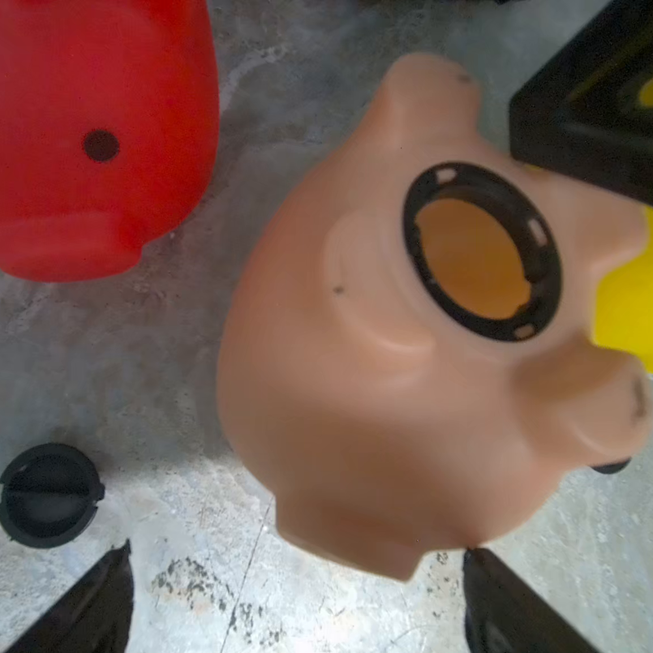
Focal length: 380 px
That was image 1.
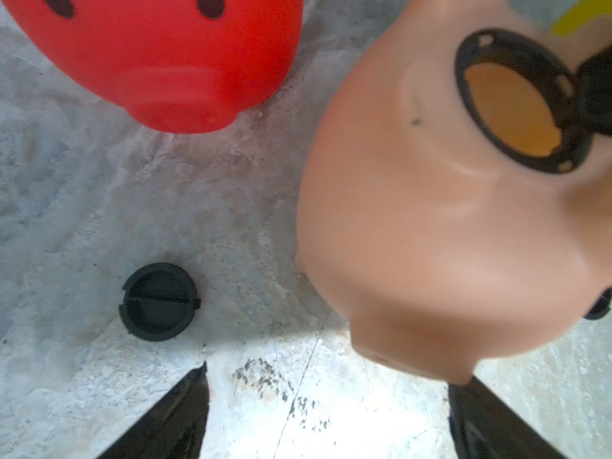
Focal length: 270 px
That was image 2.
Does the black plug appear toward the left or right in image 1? Left.
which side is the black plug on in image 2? Left.
